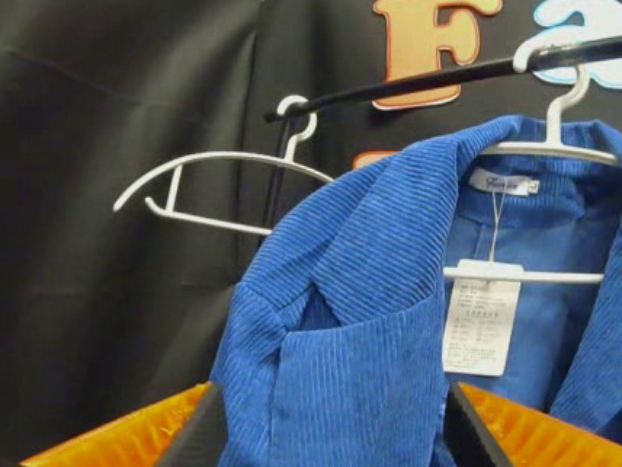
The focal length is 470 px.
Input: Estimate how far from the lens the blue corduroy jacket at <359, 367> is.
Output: 27.1 cm
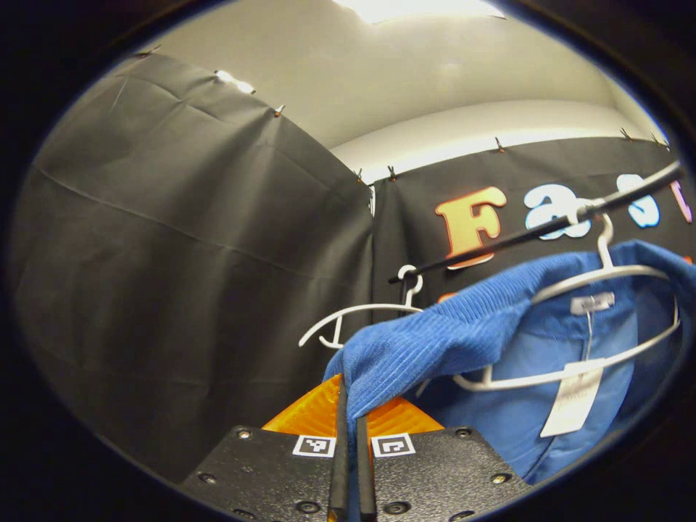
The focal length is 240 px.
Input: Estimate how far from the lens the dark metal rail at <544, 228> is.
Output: 20.3 cm
